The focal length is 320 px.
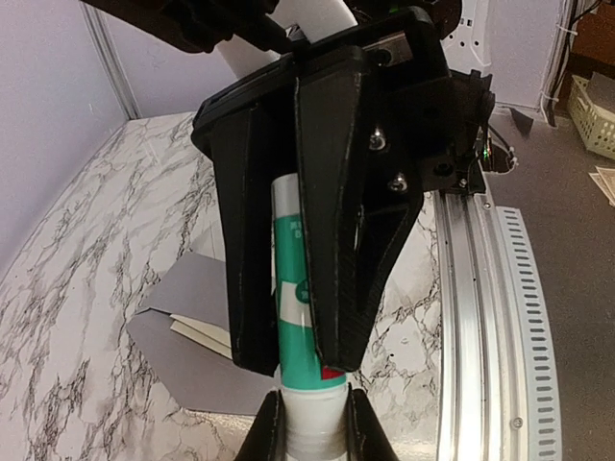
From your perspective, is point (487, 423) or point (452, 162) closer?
point (452, 162)

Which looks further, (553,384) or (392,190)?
(553,384)

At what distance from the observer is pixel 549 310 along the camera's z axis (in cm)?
28.7

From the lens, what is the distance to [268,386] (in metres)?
0.274

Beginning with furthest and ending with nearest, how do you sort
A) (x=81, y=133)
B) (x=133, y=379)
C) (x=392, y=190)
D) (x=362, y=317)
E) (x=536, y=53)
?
(x=81, y=133)
(x=536, y=53)
(x=133, y=379)
(x=392, y=190)
(x=362, y=317)

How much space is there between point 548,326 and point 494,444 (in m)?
0.142

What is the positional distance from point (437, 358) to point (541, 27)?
630 millimetres

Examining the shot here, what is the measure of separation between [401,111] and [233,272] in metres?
0.078

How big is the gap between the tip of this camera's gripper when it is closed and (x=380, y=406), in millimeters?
196

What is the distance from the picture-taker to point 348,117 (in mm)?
79

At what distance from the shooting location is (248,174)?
0.307 feet

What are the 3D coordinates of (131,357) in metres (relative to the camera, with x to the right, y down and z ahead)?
(-0.202, 0.133, 0.304)

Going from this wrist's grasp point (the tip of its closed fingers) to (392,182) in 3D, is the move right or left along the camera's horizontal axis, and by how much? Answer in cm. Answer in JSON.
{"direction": "right", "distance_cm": 2.6}

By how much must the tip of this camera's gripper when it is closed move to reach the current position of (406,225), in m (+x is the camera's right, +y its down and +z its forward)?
(0.033, -0.057, 0.021)

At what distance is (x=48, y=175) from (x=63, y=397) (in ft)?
1.619

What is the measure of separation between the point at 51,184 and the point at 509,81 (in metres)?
0.995

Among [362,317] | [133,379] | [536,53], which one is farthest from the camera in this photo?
[536,53]

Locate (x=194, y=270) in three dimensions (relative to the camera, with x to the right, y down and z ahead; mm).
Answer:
(-144, 40, 373)

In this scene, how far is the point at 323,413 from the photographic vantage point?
8.2 cm

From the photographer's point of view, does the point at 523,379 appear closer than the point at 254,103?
No

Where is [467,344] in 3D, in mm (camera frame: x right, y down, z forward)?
(150, 104, 280)

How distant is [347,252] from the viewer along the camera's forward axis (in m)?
0.079

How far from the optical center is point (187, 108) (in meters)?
0.734

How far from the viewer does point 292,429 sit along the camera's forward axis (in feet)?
0.274

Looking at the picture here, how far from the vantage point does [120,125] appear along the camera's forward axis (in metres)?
0.724

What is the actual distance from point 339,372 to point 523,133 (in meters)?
0.610

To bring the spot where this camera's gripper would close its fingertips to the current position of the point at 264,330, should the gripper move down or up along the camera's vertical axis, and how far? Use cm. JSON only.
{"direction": "up", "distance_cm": 2.7}
